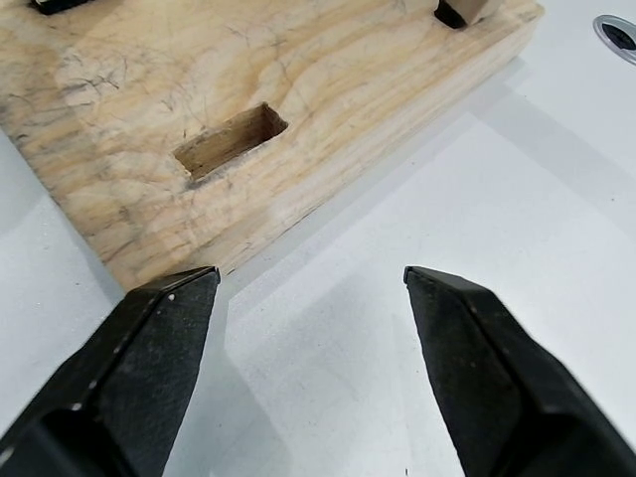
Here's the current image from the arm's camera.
Would the spot at pixel (435, 284) be more than 50 mm from the camera in this shot? Write 1 for yes and 0 for no. 1
Would the spot at pixel (240, 366) be more than 40 mm from the camera in this shot? Write 1 for yes and 0 for no. 1
Would the spot at pixel (176, 109) be more than 170 mm from the camera in this shot? Write 1 for yes and 0 for no. 0
Would the spot at pixel (293, 98) be more than 70 mm from the camera in this shot? Write 1 for yes and 0 for no. 1
